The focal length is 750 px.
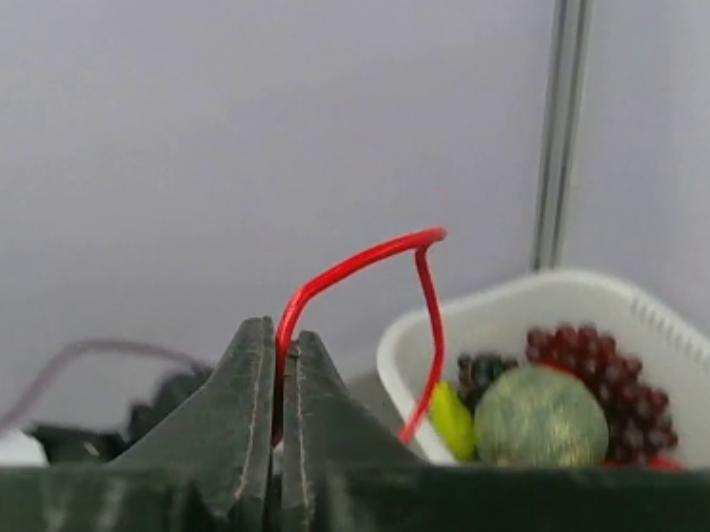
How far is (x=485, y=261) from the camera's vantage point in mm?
1008

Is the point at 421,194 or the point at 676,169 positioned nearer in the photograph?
the point at 676,169

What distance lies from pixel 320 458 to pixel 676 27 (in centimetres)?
80.1

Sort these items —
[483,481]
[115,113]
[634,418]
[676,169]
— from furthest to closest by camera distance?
[676,169] → [634,418] → [115,113] → [483,481]

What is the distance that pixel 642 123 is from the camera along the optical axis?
844 mm

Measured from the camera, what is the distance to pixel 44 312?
0.741 m

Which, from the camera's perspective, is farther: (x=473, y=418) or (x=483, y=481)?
(x=473, y=418)

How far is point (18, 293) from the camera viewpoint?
0.717 m

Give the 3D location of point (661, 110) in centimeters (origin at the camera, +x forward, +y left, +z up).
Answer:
(81.5, -32.3, 16.5)

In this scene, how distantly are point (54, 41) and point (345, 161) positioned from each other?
1.084 feet

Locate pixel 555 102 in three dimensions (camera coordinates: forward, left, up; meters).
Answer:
(0.913, -0.239, 0.196)

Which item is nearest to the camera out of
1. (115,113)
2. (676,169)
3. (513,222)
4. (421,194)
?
(115,113)

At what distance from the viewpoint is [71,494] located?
3.3 cm

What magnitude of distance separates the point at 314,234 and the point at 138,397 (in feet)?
0.904

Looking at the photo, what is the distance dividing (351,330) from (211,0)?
44.8 centimetres

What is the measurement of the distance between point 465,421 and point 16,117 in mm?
510

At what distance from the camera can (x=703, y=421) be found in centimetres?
70.5

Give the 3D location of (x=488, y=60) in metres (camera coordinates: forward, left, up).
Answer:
(0.851, -0.149, 0.231)

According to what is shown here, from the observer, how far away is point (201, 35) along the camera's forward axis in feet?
2.232

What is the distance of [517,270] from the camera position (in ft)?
3.432

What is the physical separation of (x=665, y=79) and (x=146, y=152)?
536mm

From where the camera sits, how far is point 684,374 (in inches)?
28.44

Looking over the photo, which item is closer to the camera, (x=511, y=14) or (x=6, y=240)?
(x=6, y=240)
